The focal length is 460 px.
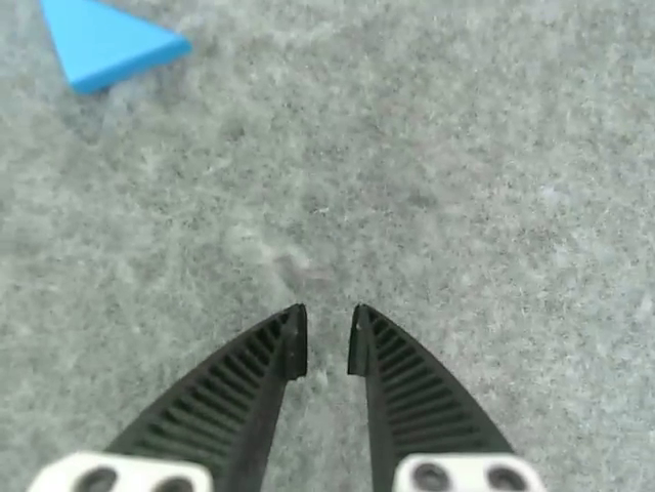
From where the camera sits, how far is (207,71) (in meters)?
0.15

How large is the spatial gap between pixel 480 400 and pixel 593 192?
0.299ft

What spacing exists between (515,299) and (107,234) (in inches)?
5.31

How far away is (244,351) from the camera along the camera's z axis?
0.357ft

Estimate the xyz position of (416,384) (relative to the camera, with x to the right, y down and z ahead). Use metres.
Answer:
(0.017, 0.030, 0.099)

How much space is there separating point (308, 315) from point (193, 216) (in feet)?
0.15

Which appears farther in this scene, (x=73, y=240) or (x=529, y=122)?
(x=529, y=122)

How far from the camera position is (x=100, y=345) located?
0.13 m

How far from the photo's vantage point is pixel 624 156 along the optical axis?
18.4cm

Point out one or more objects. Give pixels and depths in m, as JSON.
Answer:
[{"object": "blue triangle", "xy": [107, 47], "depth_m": 0.133}]

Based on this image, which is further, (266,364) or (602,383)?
(602,383)

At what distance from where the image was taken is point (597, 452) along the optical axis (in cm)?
16.3

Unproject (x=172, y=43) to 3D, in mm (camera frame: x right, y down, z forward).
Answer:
(-49, -61, 139)

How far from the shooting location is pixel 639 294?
175 millimetres

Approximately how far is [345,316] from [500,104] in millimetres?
100

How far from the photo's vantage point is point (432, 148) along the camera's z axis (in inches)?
6.52

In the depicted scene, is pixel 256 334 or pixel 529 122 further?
pixel 529 122

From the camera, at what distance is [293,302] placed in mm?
145
